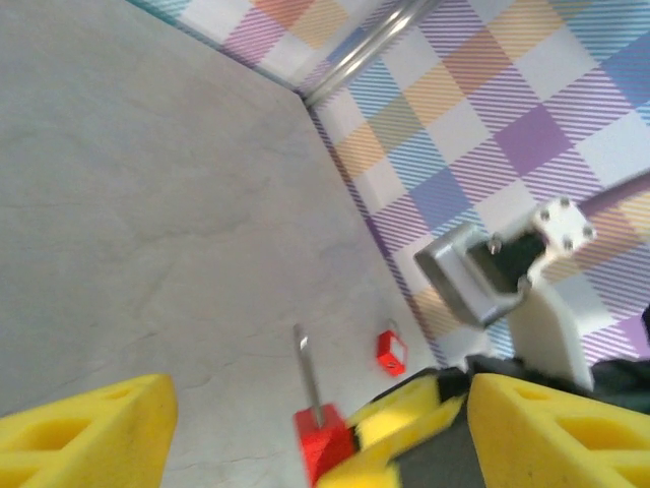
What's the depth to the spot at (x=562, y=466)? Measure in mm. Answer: 60 mm
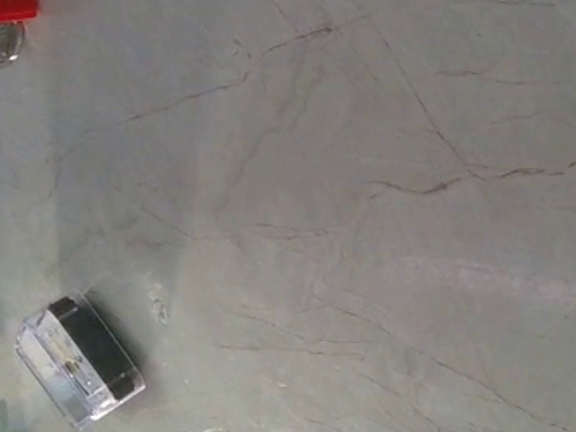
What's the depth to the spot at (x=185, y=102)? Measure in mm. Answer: 229 mm
